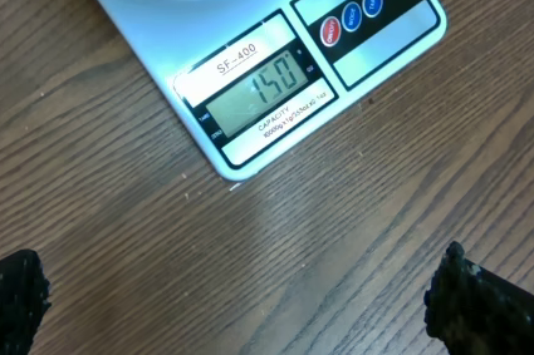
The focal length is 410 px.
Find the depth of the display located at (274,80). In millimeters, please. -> About 210 millimeters
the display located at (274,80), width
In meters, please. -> About 0.020 meters
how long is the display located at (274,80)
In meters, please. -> About 0.051 meters
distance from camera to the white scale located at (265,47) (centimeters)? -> About 20.9 centimeters
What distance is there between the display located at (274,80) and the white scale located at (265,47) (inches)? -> About 0.7 inches
